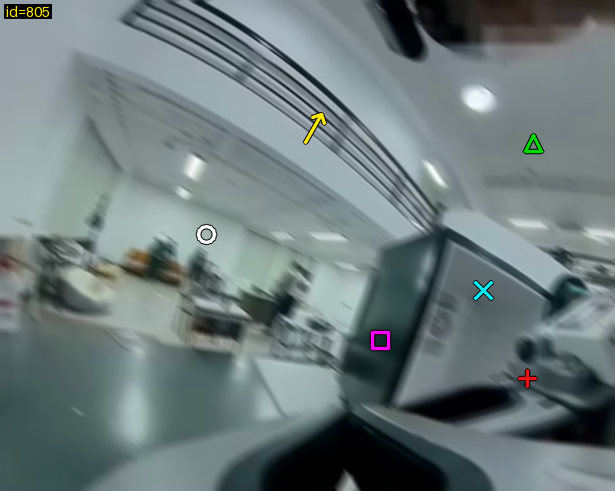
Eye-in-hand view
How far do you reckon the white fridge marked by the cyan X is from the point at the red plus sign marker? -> Measured point to point, the white fridge marked by the cyan X and the point at the red plus sign marker are 0.54 metres apart.
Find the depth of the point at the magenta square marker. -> The z-distance from the camera to the point at the magenta square marker is 0.46 metres.
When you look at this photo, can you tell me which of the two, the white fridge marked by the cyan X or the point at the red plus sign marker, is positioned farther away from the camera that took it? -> Ranking the white fridge marked by the cyan X and the point at the red plus sign marker by depth, the farther comes out as the white fridge marked by the cyan X.
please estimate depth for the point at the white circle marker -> The camera sees the point at the white circle marker at a depth of 6.52 metres.
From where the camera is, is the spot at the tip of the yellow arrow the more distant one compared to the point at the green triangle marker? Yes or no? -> no
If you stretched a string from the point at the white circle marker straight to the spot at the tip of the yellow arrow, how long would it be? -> Going straight from the point at the white circle marker to the spot at the tip of the yellow arrow covers 4.81 metres.
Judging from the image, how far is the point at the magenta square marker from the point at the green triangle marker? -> The 3D distance between the point at the magenta square marker and the point at the green triangle marker comes to 6.43 metres.
